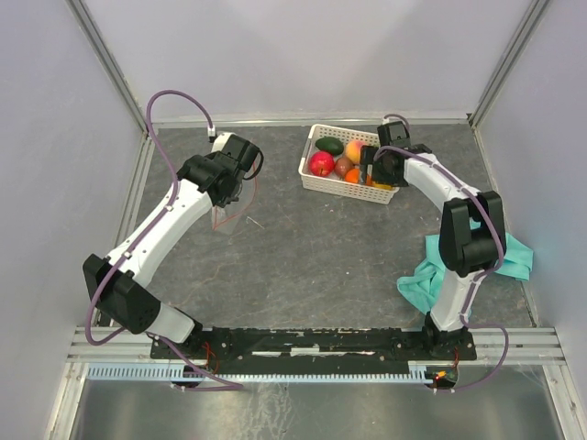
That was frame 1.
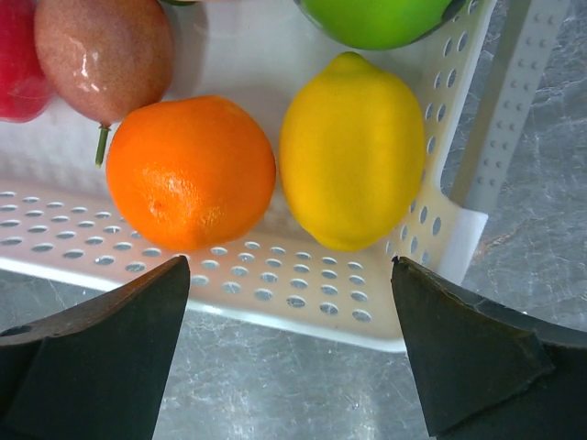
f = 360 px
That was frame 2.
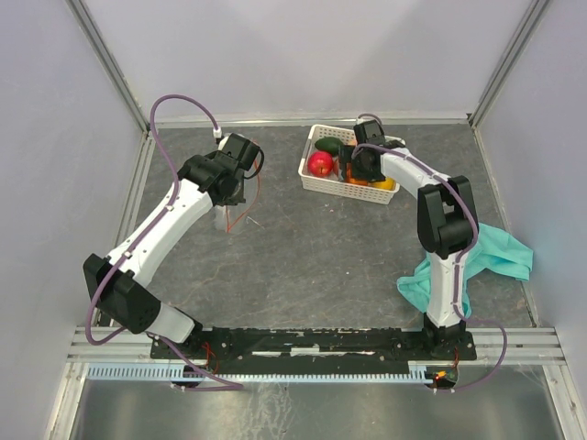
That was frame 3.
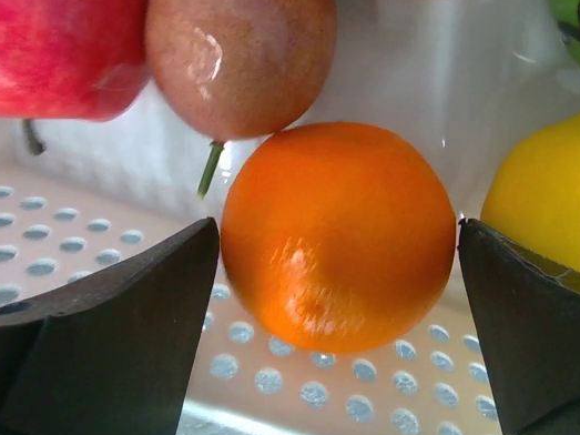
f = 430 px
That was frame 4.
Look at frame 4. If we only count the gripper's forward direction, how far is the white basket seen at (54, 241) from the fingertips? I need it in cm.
0.7 cm or so.
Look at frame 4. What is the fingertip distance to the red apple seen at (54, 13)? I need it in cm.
approx 10.2 cm
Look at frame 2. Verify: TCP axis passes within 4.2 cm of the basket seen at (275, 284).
yep
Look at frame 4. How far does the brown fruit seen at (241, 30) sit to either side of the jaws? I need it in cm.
About 2.6 cm to the left, I think.
